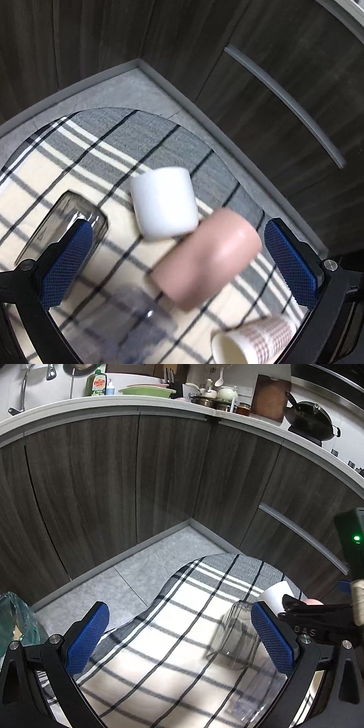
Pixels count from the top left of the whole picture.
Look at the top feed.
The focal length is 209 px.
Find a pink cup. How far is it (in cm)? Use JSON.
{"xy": [208, 258], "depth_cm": 17.5}
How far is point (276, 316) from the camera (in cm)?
21.1
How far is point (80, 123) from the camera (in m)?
0.265
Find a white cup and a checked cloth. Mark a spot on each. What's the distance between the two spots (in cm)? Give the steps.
White cup: pixel (164, 202), depth ≈ 18.9 cm
Checked cloth: pixel (6, 199), depth ≈ 18.6 cm
Offset across the image ≈ 19.6 cm
Depth offset = 18.9 - 18.6 = 0.3 cm
Distance = √(offset across the image² + depth offset²) = √(19.6² + 0.3²) = 19.6 cm
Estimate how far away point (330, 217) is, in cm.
67.3
